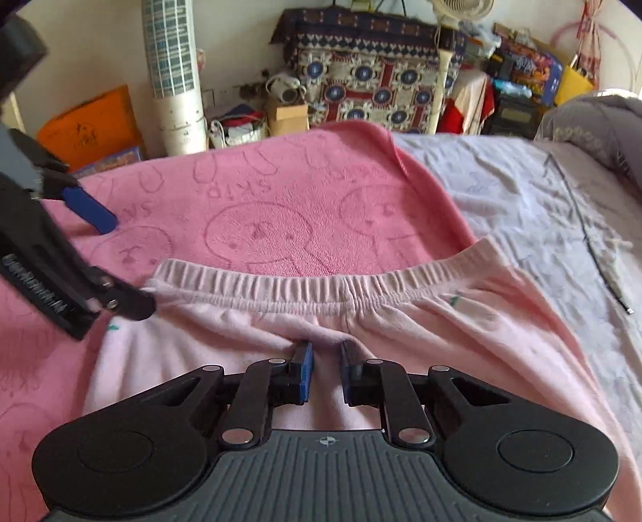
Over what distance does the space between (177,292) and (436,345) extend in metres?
0.142

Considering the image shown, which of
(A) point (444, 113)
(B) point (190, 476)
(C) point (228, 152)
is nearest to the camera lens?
(B) point (190, 476)

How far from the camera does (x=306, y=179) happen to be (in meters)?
0.241

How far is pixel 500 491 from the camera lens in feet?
0.117

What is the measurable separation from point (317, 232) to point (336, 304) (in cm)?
6.8

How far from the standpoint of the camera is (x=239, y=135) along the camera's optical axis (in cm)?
97.6

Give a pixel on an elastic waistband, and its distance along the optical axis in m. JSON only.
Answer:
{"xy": [280, 287], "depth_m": 0.176}

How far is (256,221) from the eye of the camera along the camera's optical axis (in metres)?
0.215

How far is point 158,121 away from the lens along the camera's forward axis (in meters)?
0.852

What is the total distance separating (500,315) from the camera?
0.163 m

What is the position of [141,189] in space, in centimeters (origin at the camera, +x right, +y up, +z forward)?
(-15.9, 7.4, 21.3)

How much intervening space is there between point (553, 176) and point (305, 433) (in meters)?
0.481

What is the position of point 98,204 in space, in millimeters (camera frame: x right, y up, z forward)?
(-176, 55, 177)

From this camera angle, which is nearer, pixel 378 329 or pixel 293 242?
pixel 378 329

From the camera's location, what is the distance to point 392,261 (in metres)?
0.207

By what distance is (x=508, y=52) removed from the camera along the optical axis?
0.985m

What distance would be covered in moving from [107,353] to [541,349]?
0.258 meters

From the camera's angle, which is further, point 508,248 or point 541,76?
point 541,76

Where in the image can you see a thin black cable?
(594, 257)
